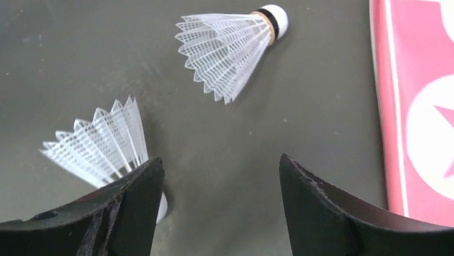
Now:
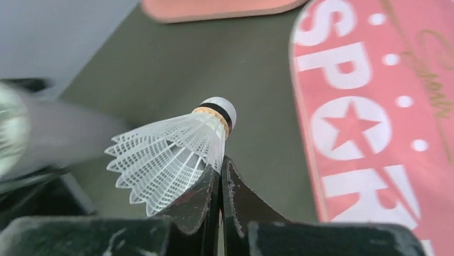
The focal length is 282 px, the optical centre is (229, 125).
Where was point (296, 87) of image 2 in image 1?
[385, 30]
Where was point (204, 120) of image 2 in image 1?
moved
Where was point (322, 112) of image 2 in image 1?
[435, 93]
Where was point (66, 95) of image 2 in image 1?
out of view
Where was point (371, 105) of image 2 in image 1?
out of view
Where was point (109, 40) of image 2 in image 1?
out of view
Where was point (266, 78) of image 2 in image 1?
out of view
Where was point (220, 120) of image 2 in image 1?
moved
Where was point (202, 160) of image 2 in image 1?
moved
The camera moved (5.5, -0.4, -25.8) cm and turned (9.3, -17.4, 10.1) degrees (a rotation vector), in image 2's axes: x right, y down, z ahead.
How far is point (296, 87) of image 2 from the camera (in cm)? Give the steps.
In image 1: (385, 30)
Lens distortion: small
With the camera's turn undone = (385, 30) rotated by (-9.3, 17.4, -10.1) degrees = (489, 24)
Parallax in x = 489 - 296 = 193 px
Pixels from centre = 489 - 229 = 260 px
Depth = (focal length * move right - pixels from centre * move ahead) / parallax = (282 * 5.5 - 260 * (-25.8)) / 193 = (1551 - (-6708)) / 193 = 8259 / 193 = 42.8 cm
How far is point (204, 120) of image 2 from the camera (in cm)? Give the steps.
In image 1: it moved, so can't triangulate
Estimated depth ~ 15.8 cm
